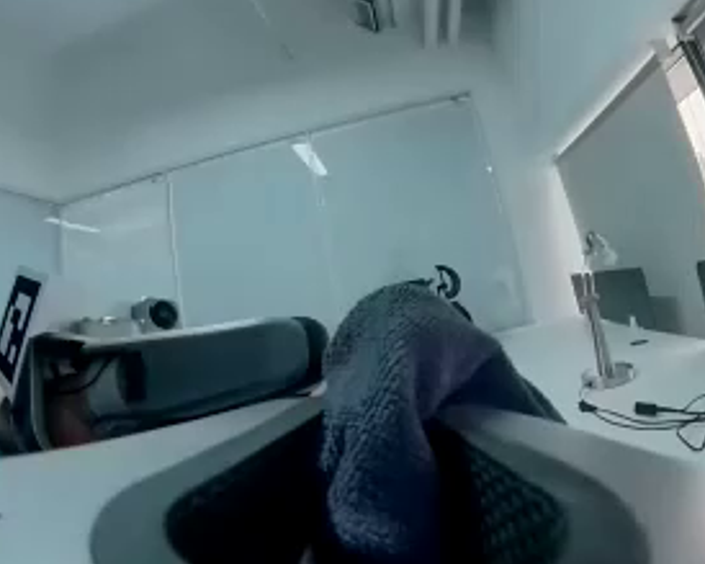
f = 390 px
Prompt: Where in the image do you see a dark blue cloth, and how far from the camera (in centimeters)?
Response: (x=394, y=392), 9 centimeters

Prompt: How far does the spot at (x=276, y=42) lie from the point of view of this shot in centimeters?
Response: 256 centimeters

